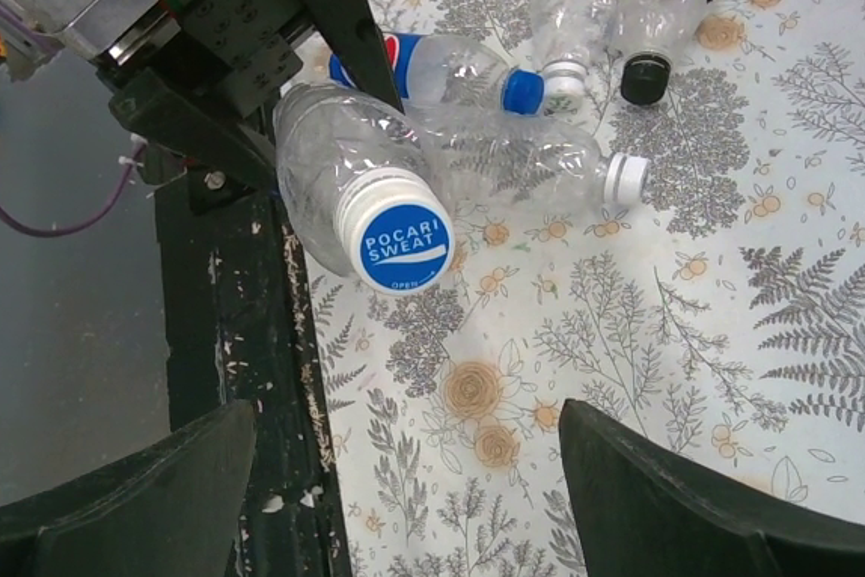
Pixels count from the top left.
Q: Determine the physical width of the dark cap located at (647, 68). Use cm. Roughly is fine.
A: 3 centimetres.
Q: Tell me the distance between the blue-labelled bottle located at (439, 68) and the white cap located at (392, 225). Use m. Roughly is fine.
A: 0.33 metres.
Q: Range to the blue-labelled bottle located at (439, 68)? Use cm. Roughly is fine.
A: 44 centimetres.
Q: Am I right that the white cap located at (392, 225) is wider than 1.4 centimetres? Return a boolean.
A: True
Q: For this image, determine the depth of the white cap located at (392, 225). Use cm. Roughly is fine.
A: 15 centimetres.
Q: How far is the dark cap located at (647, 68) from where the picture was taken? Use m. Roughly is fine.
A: 0.39 metres.
